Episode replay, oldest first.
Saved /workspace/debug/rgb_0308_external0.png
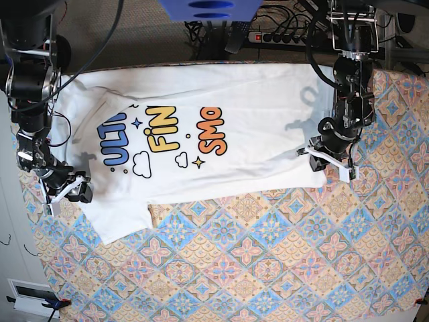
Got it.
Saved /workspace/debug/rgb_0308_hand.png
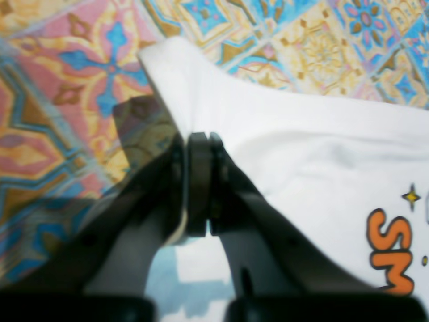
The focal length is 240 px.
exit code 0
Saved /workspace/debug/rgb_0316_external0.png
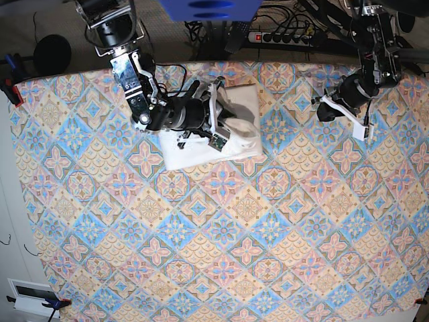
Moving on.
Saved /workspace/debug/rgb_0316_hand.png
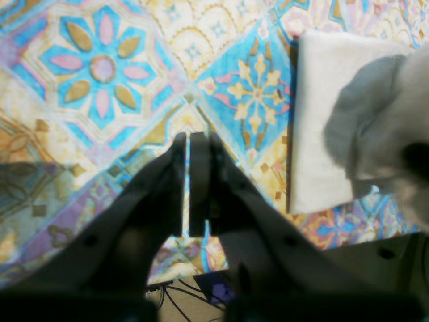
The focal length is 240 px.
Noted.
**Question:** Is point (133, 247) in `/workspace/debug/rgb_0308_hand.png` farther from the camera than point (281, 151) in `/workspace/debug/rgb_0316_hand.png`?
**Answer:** no

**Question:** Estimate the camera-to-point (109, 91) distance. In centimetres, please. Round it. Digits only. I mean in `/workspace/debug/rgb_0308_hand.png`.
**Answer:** 16

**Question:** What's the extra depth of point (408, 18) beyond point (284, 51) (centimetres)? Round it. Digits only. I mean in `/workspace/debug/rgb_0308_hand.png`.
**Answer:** 10

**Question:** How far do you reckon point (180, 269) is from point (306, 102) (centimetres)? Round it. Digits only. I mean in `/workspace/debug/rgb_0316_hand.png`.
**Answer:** 19

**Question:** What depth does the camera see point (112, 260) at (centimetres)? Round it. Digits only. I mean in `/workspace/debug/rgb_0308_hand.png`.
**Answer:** 6

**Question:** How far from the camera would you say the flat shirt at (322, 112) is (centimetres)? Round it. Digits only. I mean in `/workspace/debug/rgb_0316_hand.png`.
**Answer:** 25

